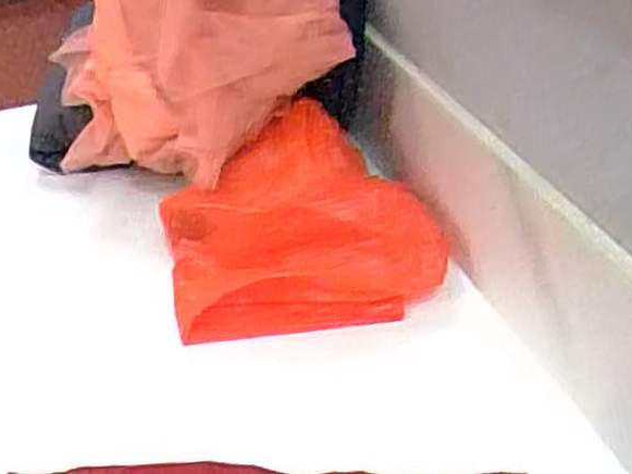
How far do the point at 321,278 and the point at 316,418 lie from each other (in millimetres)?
153

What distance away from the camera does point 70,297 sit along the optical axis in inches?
37.97

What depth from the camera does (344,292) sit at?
27.29 inches

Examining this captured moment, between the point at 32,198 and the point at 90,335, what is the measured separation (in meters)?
0.177

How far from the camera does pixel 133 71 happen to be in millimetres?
712

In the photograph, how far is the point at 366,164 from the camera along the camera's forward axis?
69.4 centimetres

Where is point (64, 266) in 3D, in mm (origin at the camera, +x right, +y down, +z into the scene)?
(-286, 34, 944)

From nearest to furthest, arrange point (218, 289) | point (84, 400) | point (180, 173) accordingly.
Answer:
point (218, 289) < point (180, 173) < point (84, 400)

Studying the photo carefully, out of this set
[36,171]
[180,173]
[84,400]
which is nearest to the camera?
[180,173]

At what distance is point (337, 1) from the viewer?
712 mm

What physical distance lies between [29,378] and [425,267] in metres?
0.603

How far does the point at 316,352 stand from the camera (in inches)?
28.06

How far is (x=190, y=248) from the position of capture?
28.41 inches

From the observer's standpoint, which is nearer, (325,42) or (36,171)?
(325,42)

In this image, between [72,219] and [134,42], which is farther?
[72,219]

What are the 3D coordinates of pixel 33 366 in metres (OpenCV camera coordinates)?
(-0.355, 0.163, 1.041)

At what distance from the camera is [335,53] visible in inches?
28.31

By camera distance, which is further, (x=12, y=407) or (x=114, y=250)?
(x=12, y=407)

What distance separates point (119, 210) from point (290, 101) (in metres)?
0.245

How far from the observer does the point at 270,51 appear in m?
0.697

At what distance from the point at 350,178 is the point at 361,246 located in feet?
0.185

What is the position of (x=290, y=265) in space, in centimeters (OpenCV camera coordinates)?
(-2.1, 2.4, 69.3)

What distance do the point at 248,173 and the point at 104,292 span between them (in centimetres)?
31.9
